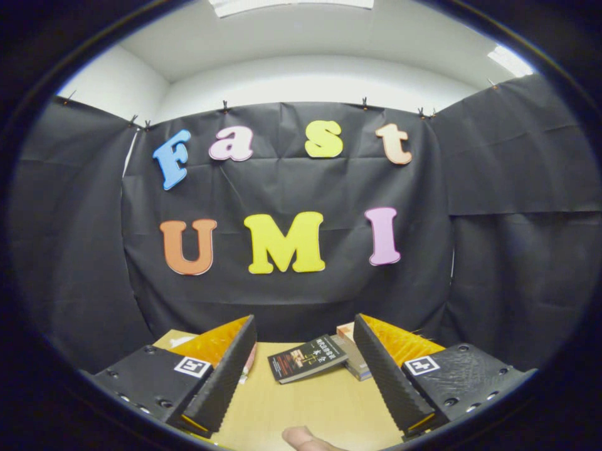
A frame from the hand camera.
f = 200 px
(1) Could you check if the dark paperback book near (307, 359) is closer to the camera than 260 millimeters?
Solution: Nope
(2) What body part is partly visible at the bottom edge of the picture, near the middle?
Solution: A human finger or thumb
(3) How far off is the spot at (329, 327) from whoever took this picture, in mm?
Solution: That's 845 millimeters.
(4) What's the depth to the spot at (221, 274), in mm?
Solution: I'd say 870 millimeters.
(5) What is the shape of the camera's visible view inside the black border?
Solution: Roughly oval
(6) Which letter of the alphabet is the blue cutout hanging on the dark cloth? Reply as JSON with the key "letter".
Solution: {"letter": "F"}
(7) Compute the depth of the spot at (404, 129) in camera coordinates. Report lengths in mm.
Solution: Depth: 962 millimeters.
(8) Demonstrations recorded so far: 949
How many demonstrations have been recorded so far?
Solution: 949 demonstrations
